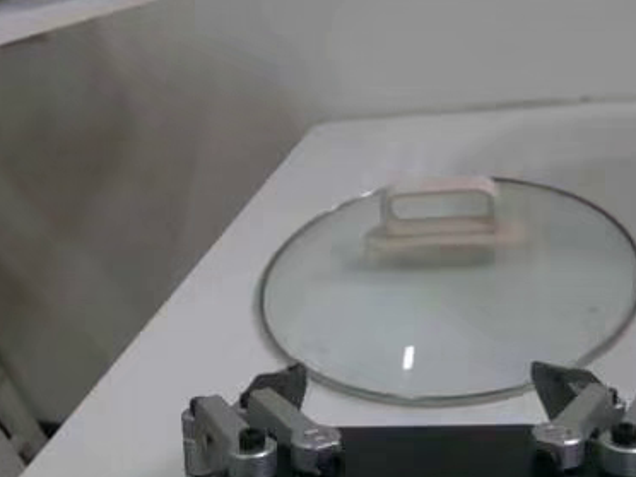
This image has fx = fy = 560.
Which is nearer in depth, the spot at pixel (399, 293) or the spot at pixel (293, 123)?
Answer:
The spot at pixel (399, 293).
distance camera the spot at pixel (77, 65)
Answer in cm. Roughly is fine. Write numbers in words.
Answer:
Eighty-seven centimetres.
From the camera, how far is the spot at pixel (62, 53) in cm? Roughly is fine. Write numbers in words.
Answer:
Eighty-seven centimetres.
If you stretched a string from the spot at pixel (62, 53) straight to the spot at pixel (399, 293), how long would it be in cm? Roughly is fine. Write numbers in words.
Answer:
Seventy centimetres.
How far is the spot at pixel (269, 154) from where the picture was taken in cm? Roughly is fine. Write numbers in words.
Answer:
Eighty-five centimetres.
